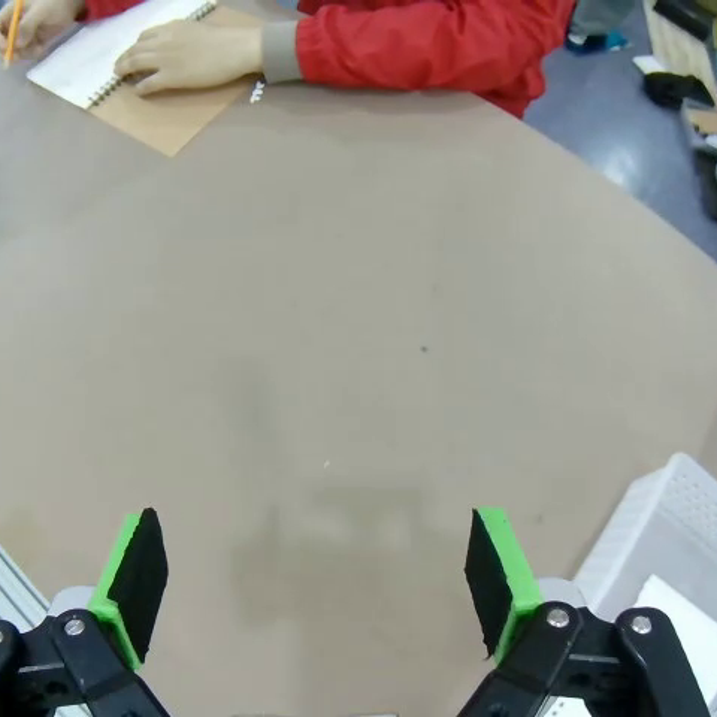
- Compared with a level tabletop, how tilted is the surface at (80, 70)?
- 1 deg
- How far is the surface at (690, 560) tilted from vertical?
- 90 deg
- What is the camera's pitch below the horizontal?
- 73 deg
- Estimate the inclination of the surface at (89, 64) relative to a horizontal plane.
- 1 deg
